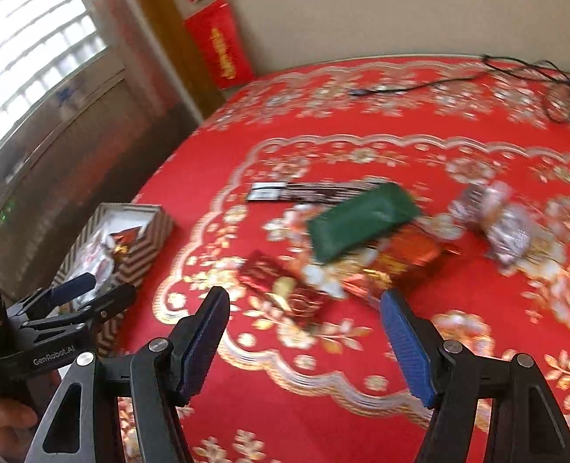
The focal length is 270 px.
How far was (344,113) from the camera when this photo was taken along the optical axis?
0.354 m

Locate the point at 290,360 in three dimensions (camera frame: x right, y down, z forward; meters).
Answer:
(0.003, 0.093, 0.179)

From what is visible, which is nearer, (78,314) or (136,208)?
(78,314)

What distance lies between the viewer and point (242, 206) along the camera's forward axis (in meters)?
0.303

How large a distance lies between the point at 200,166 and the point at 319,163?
21.1 cm

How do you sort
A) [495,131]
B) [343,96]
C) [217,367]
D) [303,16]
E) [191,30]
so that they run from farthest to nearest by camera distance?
[191,30], [303,16], [343,96], [495,131], [217,367]

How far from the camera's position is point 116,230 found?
39.6cm

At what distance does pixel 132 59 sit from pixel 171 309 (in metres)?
0.670

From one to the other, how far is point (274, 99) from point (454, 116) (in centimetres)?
33.3

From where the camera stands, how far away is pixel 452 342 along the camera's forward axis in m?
0.070

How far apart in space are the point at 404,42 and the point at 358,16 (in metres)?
0.113

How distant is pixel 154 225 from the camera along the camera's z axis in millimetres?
302

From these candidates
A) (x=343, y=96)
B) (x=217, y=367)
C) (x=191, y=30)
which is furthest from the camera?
(x=191, y=30)

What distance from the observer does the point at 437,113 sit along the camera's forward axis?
11.17 inches

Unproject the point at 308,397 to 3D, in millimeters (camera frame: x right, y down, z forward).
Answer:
(14, 112, 157)

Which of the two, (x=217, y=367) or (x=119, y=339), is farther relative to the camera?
(x=119, y=339)

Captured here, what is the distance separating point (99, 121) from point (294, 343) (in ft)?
2.181

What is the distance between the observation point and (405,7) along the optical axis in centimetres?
35.5

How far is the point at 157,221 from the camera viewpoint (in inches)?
12.06

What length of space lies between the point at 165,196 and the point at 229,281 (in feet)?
0.743

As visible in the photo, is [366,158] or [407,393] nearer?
[407,393]

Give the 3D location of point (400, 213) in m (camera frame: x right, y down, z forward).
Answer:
(0.092, -0.014, 0.203)

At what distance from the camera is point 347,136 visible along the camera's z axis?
315 millimetres
